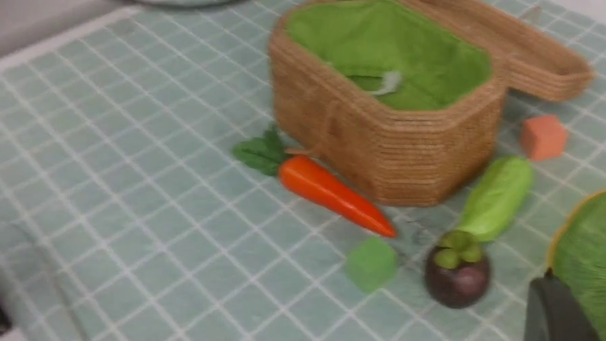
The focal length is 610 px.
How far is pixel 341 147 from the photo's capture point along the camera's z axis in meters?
0.642

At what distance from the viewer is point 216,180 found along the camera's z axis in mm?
705

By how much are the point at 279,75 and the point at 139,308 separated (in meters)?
0.282

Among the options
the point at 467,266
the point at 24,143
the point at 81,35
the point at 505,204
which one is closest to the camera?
the point at 467,266

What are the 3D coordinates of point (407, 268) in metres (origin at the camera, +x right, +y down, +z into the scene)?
(0.103, 0.097, 0.593)

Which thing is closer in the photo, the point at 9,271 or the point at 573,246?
the point at 573,246

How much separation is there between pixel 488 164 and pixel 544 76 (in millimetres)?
115

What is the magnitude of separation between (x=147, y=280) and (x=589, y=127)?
0.536 meters

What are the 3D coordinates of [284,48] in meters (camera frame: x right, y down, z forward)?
(-0.020, -0.130, 0.654)

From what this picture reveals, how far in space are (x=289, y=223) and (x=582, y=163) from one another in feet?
1.120

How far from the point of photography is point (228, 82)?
84.2cm

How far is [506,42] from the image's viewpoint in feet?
2.609

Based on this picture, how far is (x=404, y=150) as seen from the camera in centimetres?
57.2

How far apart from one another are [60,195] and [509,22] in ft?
1.967

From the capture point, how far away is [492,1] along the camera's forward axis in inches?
36.60

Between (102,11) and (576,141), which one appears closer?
(576,141)

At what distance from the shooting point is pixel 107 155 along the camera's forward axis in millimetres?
753

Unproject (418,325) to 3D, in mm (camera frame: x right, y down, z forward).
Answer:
(105, 142, 548)

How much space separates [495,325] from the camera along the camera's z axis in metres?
0.541

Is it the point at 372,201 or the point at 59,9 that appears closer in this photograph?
the point at 372,201

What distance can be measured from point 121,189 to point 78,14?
0.464 m

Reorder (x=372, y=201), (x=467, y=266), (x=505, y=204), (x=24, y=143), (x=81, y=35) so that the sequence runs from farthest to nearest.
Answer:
(x=81, y=35) > (x=24, y=143) > (x=372, y=201) > (x=505, y=204) > (x=467, y=266)

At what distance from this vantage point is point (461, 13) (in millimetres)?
843
